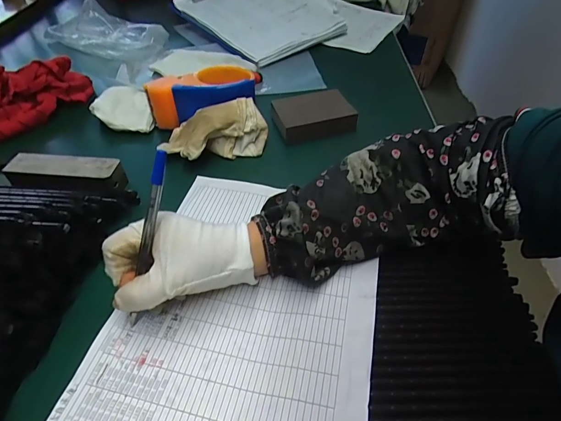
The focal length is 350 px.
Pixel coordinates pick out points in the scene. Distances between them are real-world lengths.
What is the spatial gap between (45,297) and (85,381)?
7.0cm

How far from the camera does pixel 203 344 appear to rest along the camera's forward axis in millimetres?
270

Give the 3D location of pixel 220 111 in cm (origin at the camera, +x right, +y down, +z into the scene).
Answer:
(-7.0, -11.5, 41.1)

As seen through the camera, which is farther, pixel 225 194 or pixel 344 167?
pixel 225 194

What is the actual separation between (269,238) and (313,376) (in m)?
0.10

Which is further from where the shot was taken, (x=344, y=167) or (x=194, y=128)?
(x=194, y=128)

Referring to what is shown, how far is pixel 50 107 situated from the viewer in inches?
19.34

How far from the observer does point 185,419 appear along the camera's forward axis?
23.6 cm

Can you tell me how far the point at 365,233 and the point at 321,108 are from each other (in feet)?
0.72

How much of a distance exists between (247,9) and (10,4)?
0.60 metres

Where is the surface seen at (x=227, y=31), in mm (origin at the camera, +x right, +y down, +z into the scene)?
(-99, -336, 662)

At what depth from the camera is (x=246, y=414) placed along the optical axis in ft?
0.77

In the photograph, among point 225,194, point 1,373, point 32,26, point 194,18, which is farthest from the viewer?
point 32,26

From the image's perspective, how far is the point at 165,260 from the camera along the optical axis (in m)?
0.25

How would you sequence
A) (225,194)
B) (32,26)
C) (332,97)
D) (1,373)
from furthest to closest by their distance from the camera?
(32,26)
(332,97)
(225,194)
(1,373)

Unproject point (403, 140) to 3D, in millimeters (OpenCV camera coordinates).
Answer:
(104, -59, 298)

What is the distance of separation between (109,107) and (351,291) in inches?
15.79

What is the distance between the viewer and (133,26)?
0.70m

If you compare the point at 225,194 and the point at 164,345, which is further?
the point at 225,194

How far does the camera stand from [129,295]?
252 mm

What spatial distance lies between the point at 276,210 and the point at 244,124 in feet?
0.58

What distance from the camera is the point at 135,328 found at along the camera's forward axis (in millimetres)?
280

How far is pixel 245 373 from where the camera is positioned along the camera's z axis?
0.835 ft
